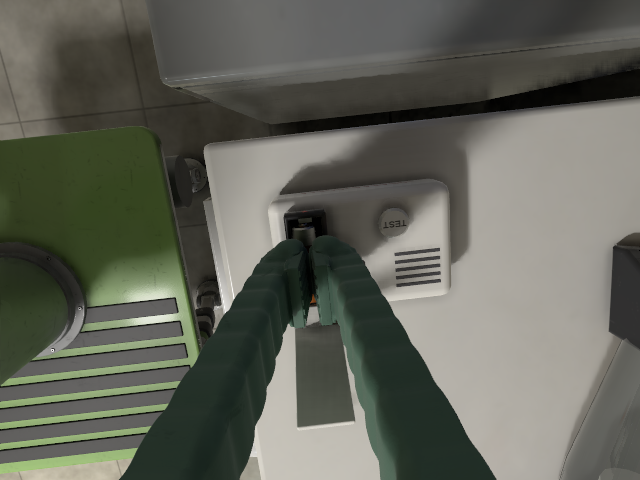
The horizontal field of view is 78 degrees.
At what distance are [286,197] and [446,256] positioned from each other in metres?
0.11

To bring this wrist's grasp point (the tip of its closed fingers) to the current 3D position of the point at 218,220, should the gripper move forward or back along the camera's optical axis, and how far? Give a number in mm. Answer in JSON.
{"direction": "forward", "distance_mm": 55}

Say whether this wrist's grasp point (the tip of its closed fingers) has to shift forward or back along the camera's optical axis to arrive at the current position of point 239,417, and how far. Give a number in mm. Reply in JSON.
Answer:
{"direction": "back", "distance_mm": 123}

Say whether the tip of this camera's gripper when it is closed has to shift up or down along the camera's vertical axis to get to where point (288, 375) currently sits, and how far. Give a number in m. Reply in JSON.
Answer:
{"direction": "down", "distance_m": 0.090}

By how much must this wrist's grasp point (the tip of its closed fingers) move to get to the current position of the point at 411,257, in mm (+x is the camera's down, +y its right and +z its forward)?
(-8, 66, 31)

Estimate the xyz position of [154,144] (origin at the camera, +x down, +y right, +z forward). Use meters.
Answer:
(-0.143, -0.247, 0.593)

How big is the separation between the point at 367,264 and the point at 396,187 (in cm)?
5.4

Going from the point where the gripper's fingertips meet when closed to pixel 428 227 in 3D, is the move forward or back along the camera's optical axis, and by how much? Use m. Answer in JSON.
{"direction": "forward", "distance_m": 0.027}

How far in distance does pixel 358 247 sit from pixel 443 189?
6.6 centimetres

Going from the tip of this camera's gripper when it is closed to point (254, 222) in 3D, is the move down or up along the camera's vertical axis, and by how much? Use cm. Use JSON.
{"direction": "up", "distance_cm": 3.3}

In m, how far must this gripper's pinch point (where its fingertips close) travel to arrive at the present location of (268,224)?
0.07

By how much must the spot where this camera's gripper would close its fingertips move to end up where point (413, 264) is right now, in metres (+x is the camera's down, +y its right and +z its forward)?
(-0.003, 0.068, 0.033)

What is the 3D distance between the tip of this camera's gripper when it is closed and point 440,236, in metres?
0.09

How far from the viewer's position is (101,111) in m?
1.06

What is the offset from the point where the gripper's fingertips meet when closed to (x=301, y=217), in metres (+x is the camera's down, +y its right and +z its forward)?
(-0.034, -0.006, 0.009)

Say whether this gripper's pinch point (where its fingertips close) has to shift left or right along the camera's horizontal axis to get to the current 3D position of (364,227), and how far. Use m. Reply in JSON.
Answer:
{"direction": "right", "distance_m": 0.034}

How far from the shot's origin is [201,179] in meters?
1.09

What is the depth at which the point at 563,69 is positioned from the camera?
0.45m

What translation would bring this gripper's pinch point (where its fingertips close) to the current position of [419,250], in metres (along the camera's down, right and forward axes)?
(-0.013, 0.071, 0.029)

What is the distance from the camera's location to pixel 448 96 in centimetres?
70.9
